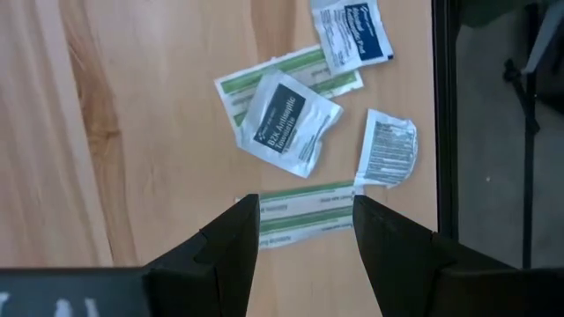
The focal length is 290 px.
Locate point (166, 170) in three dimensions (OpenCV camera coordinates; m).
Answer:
(-0.063, 0.005, 0.155)

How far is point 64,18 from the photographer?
132 millimetres

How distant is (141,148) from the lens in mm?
149

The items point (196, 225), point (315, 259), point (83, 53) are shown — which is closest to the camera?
point (83, 53)

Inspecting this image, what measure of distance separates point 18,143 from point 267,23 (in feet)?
0.453

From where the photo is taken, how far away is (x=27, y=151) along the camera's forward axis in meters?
0.133

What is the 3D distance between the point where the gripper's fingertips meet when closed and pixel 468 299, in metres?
0.064

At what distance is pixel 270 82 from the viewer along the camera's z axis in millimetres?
166

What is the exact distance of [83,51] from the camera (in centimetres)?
13.6

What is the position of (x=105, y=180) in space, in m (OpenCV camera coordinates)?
(-0.091, 0.010, 0.145)

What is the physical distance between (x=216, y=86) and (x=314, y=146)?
0.225ft

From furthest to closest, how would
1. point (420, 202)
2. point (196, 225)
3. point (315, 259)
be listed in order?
point (420, 202), point (315, 259), point (196, 225)

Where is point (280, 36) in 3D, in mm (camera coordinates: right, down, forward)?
(-2, -73, 166)

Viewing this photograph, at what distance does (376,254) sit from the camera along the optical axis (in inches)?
3.29

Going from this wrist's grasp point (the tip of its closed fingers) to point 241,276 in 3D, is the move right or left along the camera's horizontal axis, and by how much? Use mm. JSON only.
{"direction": "left", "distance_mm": 22}

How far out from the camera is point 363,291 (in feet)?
0.687

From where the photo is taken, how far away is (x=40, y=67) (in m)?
0.131

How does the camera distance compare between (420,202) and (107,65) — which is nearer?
(107,65)

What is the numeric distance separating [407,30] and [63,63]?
8.02 inches

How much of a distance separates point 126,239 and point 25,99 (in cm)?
8.1

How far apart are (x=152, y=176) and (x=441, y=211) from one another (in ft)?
0.691

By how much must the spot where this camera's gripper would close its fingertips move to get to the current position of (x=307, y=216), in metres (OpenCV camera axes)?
(0.006, 0.017, 0.076)

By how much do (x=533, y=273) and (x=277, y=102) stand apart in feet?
0.472

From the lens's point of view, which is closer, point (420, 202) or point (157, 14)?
point (157, 14)

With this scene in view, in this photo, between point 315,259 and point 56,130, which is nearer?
point 56,130

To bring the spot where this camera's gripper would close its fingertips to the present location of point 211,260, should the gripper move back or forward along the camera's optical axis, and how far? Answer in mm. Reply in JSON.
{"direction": "back", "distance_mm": 50}

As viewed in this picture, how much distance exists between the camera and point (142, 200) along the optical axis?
152 mm
